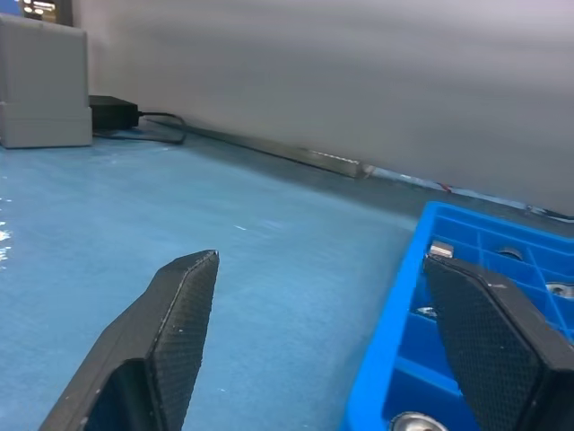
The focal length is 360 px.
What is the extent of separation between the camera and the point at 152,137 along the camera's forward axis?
732mm

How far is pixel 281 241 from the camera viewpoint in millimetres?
391

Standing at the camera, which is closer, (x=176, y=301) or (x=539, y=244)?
(x=176, y=301)

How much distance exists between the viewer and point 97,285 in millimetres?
265

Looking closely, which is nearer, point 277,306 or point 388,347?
point 388,347

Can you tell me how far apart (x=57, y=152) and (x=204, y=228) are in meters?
0.339

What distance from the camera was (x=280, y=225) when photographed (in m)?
0.429

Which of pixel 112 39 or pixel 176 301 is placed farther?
pixel 112 39

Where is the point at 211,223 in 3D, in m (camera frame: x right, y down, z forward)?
(-0.086, 0.003, 0.404)

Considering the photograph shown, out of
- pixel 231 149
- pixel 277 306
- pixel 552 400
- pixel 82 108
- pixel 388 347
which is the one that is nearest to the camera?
pixel 552 400

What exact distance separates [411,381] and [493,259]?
23.6 cm

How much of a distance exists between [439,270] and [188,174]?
19.96 inches

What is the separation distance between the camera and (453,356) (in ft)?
0.288

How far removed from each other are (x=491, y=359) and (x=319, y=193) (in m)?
0.511

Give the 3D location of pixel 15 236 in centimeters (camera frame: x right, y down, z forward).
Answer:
(-24.0, 1.4, 31.0)

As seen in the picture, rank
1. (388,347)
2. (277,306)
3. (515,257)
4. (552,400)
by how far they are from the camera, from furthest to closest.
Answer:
(515,257) > (277,306) > (388,347) > (552,400)

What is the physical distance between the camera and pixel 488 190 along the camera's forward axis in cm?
68.4

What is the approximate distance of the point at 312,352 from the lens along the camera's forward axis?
237 millimetres

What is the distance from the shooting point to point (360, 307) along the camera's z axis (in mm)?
296

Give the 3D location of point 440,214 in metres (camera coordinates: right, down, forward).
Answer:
(0.181, -0.007, 0.419)

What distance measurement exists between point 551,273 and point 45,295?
0.429m

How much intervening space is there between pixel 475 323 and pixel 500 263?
323mm

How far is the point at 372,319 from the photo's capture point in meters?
0.284
